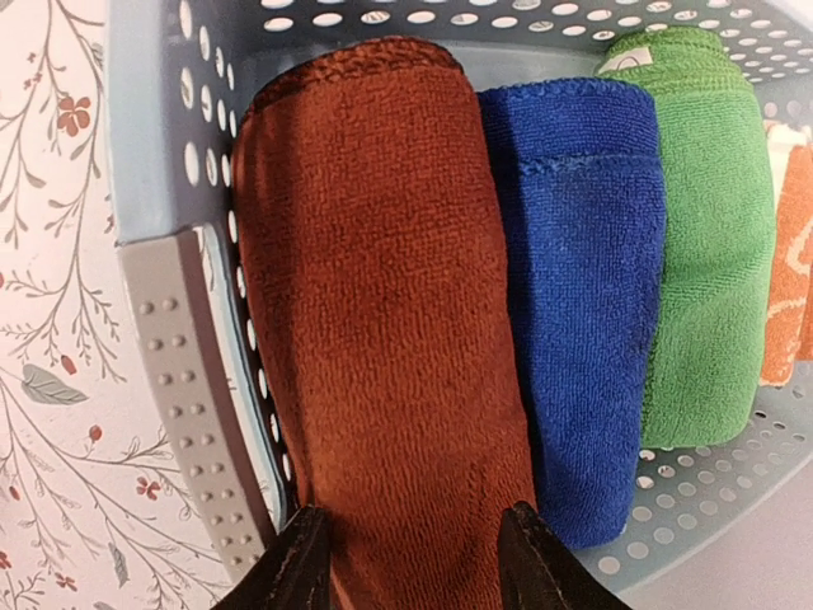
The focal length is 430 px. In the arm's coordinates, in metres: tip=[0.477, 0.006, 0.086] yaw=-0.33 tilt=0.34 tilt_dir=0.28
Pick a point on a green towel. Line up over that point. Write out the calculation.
Green towel: pixel (720, 223)
Spot straight below the gripper: (414, 523)
Gap right in the image ≈ 0.123 m
Gap up in the image ≈ 0.067 m
Image right, in the arm's axes = (cos(yaw), sin(yaw)) = (cos(-0.33), sin(-0.33)) = (0.946, -0.324)
Image up, in the arm's axes = (-sin(yaw), cos(yaw)) = (0.324, 0.946)
Move = gap right × image right + gap up × image up = 0.123 × (0.946, -0.324) + 0.067 × (0.324, 0.946) = (0.138, 0.024) m
Target = tip + move = (0.477, 0.006) + (0.138, 0.024) = (0.615, 0.030) m
Length of the move = √(0.138² + 0.024²) = 0.140 m
Lined up before the move (within 0.02 m)? 0.140 ≥ 0.02, so no
